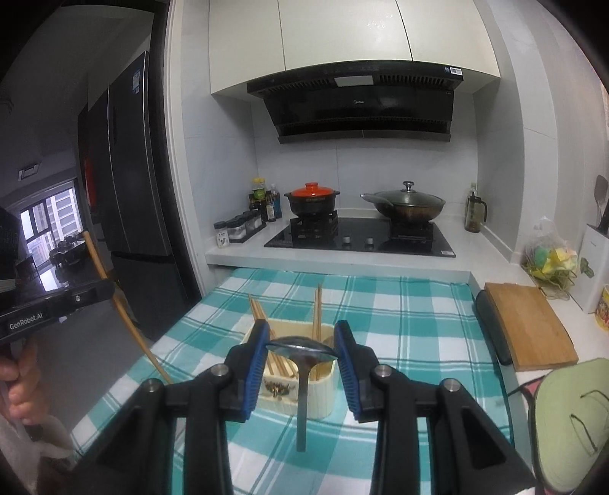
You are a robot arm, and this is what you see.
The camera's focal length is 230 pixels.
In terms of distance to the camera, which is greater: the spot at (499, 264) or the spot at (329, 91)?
The spot at (329, 91)
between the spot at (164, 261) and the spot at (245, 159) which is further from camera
The spot at (245, 159)
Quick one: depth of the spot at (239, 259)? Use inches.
35.2 inches
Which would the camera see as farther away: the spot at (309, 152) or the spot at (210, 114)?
The spot at (309, 152)
